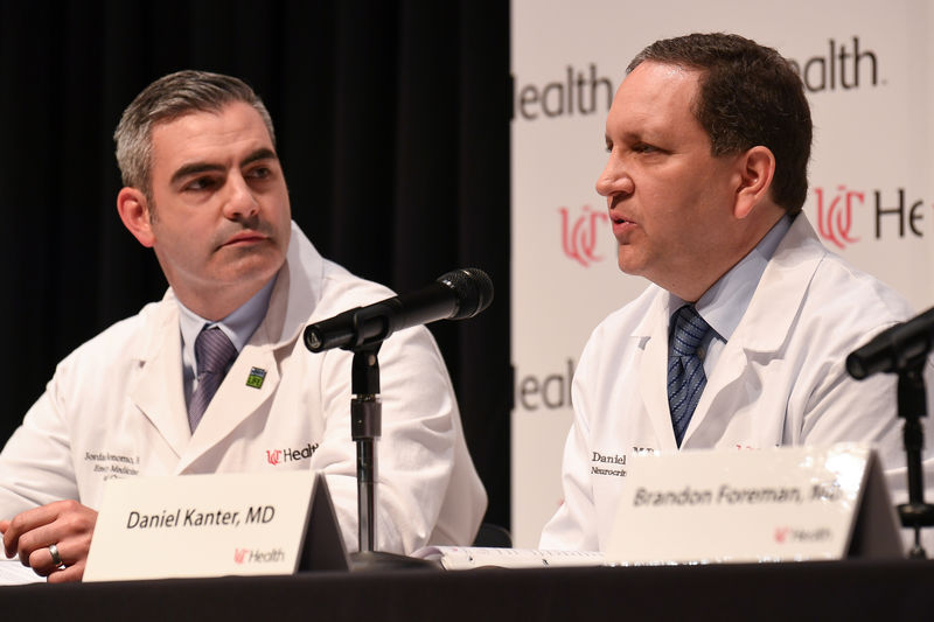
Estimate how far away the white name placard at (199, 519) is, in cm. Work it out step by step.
Edge pixels: (93, 531), (338, 521)
Real span across the line of sight ~ 19.8 cm
Apparent span = sqrt((338 - 93)**2 + (531 - 521)**2) = 245 px
Focal length ~ 5650 px
Depth = focal length * real span / apparent span = 5650 * 19.8 / 245 = 456.6 cm
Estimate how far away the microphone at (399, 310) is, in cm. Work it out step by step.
Edge pixels: (303, 340), (493, 286)
Real span across the line of sight ~ 16.5 cm
Apparent span = sqrt((493 - 303)**2 + (340 - 286)**2) = 198 px
Depth = focal length * real span / apparent span = 5650 * 16.5 / 198 = 470.8 cm
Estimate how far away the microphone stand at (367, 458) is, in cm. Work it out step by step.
Edge pixels: (359, 349), (417, 570)
Real span across the line of sight ~ 19.0 cm
Apparent span = sqrt((417 - 359)**2 + (570 - 349)**2) = 228 px
Depth = focal length * real span / apparent span = 5650 * 19.0 / 228 = 470.8 cm
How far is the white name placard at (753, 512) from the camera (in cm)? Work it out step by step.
Edge pixels: (613, 519), (895, 510)
Real span across the line of sight ~ 22.3 cm
Apparent span = sqrt((895 - 613)**2 + (519 - 510)**2) = 282 px
Depth = focal length * real span / apparent span = 5650 * 22.3 / 282 = 446.8 cm
